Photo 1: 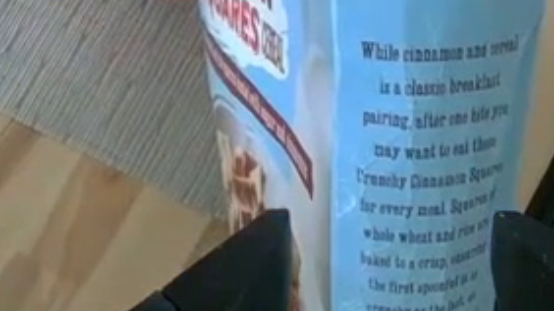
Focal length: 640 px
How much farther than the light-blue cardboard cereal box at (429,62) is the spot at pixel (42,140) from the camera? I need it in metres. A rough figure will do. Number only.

0.25

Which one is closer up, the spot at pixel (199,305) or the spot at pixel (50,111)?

spot at pixel (199,305)

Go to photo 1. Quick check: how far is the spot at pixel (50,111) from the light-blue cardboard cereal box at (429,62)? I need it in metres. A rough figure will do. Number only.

0.30

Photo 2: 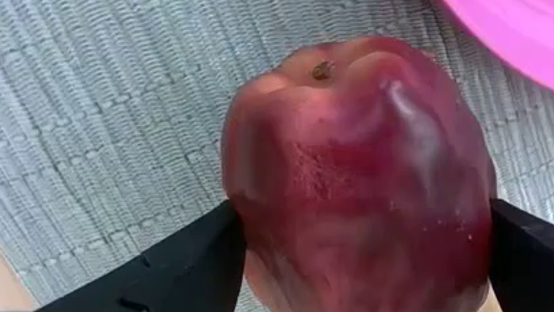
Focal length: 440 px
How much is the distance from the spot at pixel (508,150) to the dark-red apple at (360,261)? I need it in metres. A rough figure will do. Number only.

0.09

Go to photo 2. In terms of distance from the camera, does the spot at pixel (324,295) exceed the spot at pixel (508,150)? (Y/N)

N

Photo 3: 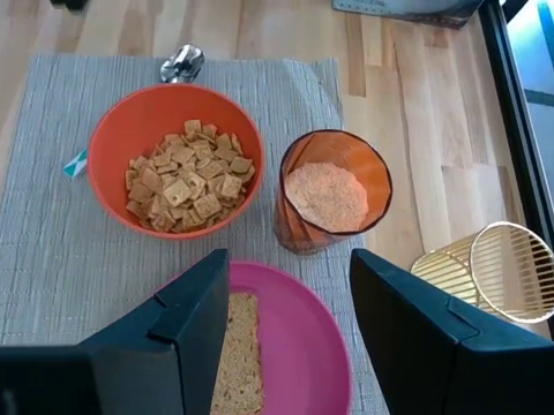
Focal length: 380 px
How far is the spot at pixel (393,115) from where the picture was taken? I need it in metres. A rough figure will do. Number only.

0.46

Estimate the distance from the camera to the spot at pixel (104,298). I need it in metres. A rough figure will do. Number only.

0.33

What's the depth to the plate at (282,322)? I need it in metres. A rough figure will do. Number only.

0.34

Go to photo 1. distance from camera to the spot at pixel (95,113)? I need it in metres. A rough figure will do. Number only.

0.40

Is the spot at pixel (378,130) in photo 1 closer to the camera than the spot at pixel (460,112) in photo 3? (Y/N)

Y

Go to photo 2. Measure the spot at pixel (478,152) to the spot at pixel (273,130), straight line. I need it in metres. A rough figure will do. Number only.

0.04

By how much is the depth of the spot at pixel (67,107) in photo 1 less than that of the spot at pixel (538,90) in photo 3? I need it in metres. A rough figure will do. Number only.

1.32

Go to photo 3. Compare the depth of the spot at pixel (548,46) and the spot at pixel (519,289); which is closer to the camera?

spot at pixel (519,289)

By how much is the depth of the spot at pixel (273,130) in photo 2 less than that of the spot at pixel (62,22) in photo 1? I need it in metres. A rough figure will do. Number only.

0.31

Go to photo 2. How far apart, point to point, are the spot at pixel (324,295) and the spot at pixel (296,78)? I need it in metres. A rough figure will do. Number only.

0.04

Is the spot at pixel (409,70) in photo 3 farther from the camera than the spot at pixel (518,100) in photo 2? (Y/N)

Y

